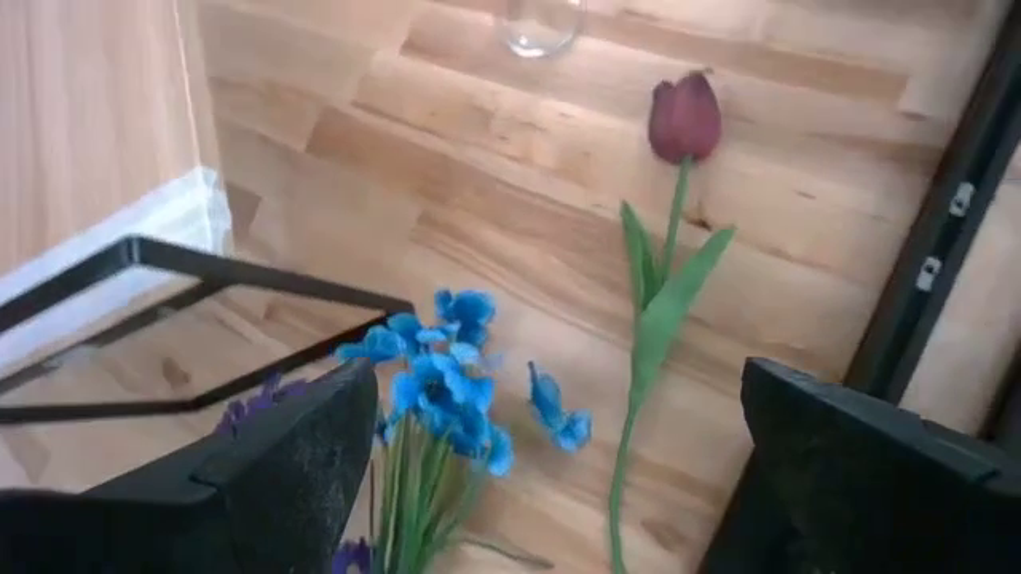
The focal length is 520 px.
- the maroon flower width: 3.5 cm
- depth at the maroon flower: 26.1 cm
